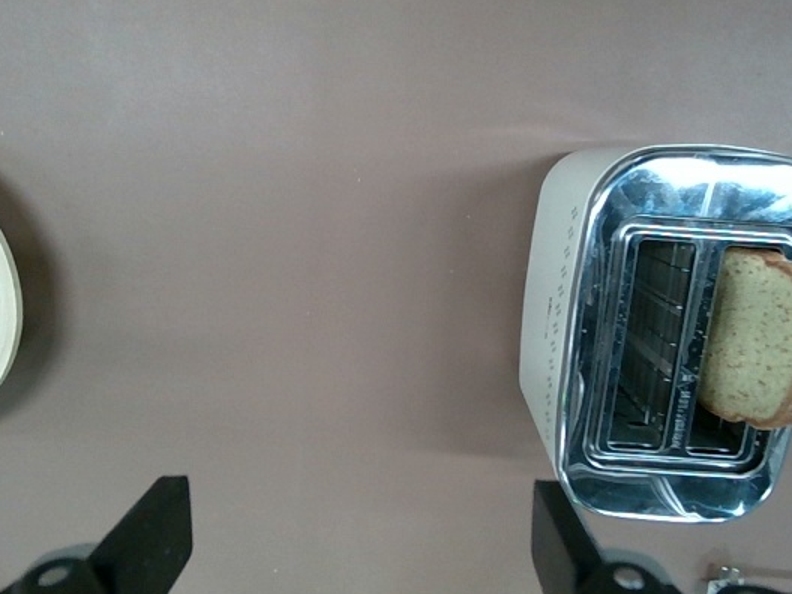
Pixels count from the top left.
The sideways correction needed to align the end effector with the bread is 22.5 centimeters right.
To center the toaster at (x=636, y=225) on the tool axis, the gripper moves 15.2 centimeters right and 7.1 centimeters up.
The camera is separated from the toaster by 34.9 centimeters.
